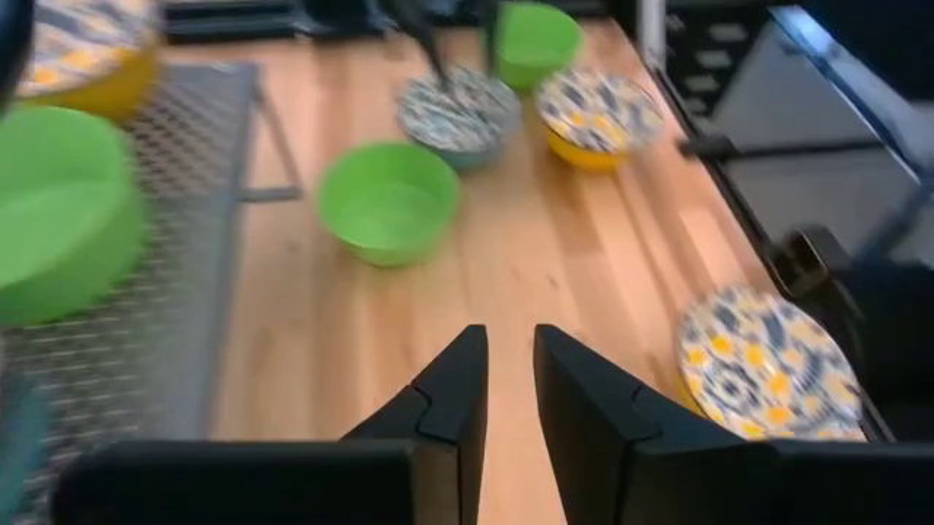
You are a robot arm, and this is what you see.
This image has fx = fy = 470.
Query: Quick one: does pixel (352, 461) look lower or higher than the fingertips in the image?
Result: Lower
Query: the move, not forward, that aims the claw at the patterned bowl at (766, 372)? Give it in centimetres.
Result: 21.6 centimeters right, 14.2 centimeters down
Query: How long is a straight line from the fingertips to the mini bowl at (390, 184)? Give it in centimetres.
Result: Roughly 36.8 centimeters
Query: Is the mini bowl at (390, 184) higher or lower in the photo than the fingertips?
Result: Higher
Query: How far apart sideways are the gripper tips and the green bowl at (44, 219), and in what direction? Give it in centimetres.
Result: 24.3 centimeters left
